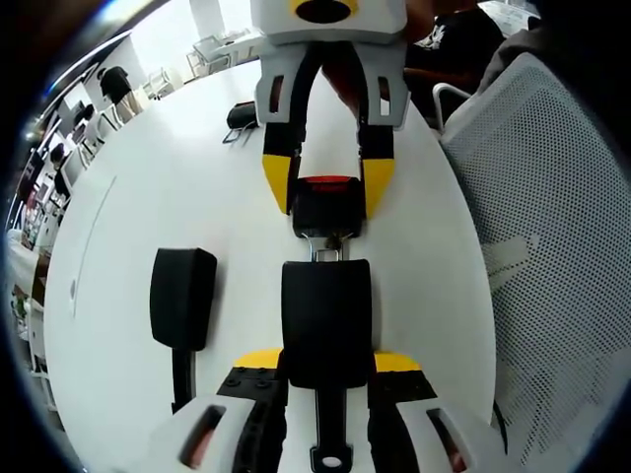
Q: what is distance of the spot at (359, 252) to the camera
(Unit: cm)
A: About 14.5 cm.
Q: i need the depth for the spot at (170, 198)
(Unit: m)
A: About 0.176 m.
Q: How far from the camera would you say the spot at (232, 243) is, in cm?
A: About 15.1 cm.
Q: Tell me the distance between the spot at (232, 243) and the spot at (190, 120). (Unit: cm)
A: About 27.7 cm.
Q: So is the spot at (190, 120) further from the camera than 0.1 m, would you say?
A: Yes.
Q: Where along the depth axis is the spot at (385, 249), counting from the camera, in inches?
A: About 5.7 in.
